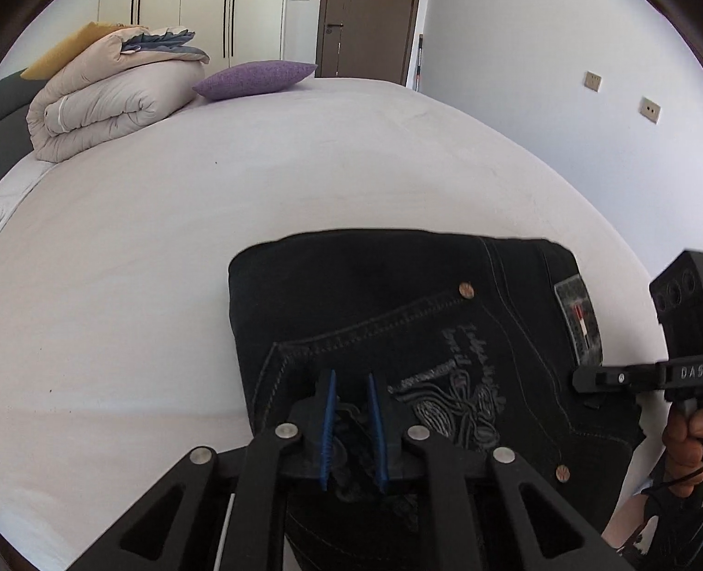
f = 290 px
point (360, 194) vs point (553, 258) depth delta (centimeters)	11
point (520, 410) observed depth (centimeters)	12
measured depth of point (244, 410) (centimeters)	14
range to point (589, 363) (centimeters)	15
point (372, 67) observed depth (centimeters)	283
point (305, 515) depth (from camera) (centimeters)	9
